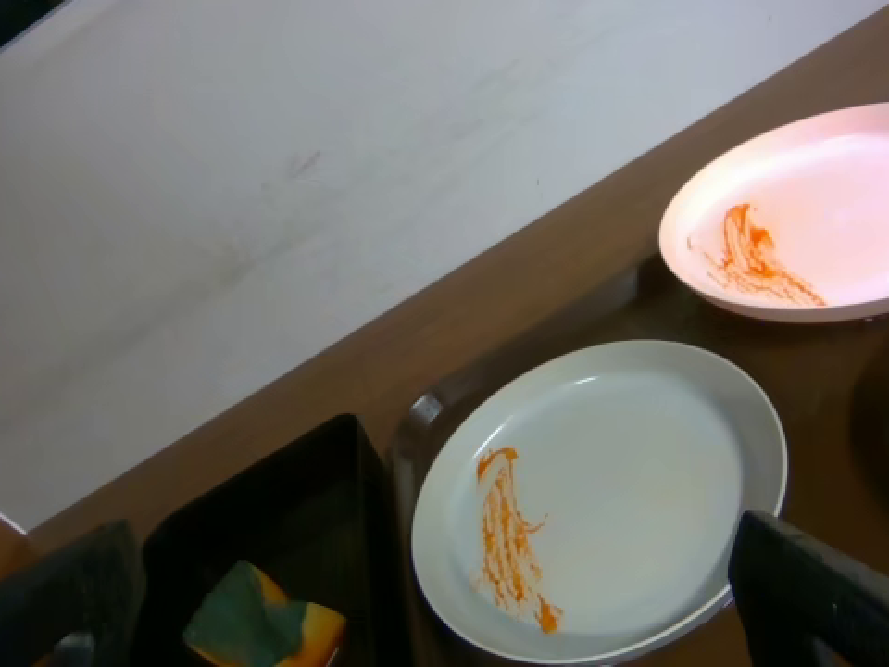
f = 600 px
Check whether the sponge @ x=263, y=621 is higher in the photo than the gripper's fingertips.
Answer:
no
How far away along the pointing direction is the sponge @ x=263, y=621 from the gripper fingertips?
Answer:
14.8 centimeters
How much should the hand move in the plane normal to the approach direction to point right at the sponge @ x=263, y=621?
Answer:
left by 9.4 centimeters / down by 20.6 centimeters
